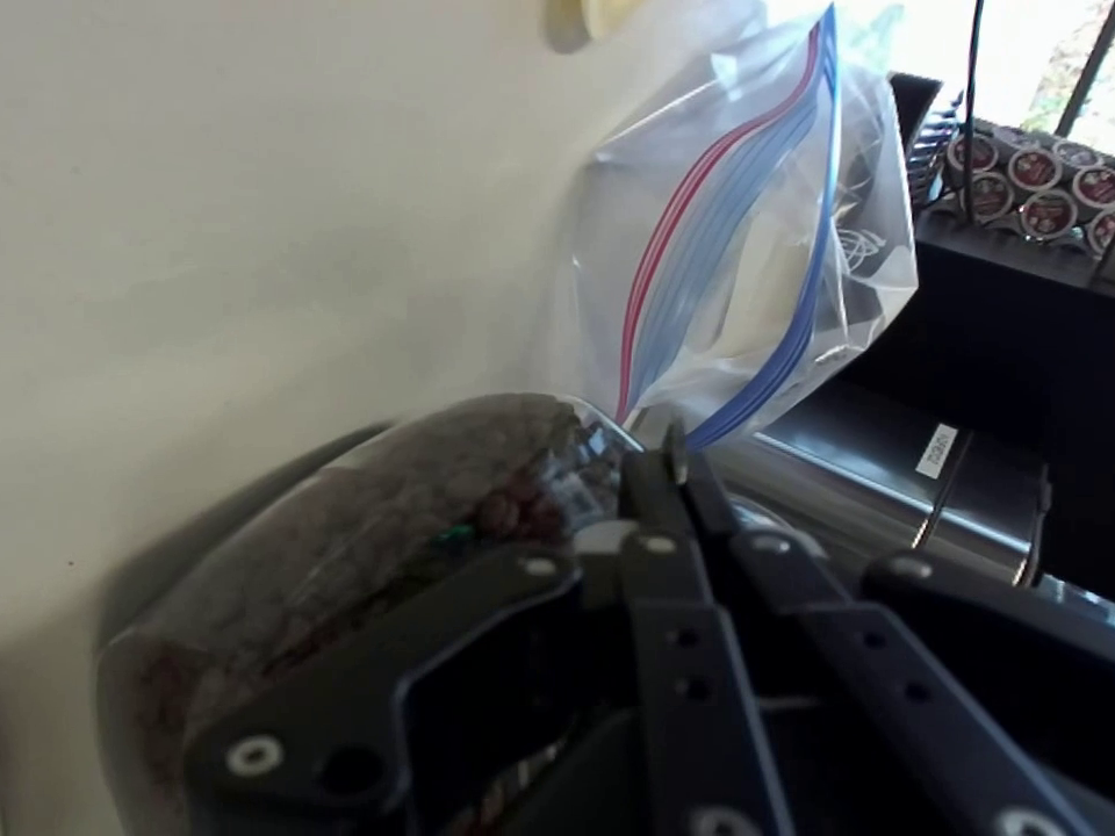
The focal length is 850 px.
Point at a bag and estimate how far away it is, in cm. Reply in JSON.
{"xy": [745, 271], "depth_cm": 31.7}
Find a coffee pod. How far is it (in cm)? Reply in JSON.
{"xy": [1049, 210], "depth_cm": 88.1}
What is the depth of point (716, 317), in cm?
31.8
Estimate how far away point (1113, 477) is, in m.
0.67
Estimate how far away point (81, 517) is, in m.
0.20
